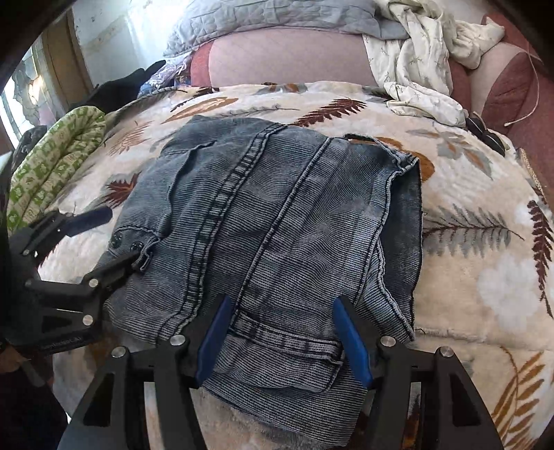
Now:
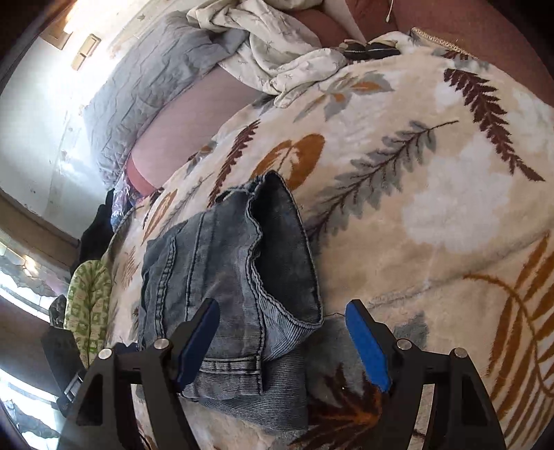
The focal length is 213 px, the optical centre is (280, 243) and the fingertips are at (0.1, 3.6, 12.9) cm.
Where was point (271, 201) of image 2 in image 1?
[400, 185]
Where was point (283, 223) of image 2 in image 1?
[404, 214]
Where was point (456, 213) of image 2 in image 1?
[508, 300]
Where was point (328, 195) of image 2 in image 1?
[432, 216]
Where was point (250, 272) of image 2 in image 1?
[375, 249]
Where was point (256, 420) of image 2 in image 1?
[298, 424]
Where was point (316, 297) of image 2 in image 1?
[411, 307]
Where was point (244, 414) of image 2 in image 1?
[280, 412]
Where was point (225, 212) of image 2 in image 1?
[356, 158]
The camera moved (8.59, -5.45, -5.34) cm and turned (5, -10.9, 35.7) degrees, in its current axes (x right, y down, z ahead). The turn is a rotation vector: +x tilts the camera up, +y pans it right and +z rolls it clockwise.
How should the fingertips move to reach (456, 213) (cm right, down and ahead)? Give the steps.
Match in image 1: (508, 300)
Lens distortion: too large to triangulate
Estimated depth ≈ 11.4 cm
Right of the camera ≈ 12.7 cm
Down from the camera ≈ -2.2 cm
From the fingertips = (right, down, depth) − fingertips = (12.7, -2.2, 11.4) − (0.1, 3.6, 12.9) = (12.6, -5.8, -1.5) cm
Between the fingers? no
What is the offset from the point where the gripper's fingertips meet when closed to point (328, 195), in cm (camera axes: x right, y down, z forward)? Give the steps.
Match in image 1: (432, 216)
Lens distortion: too large to triangulate
Estimated depth ≈ 19.5 cm
Right of the camera ≈ 4.5 cm
Down from the camera ≈ -4.6 cm
From the fingertips = (right, down, depth) − fingertips = (4.5, -4.6, 19.5) − (0.1, 3.6, 12.9) = (4.4, -8.2, 6.6) cm
Between the fingers? no
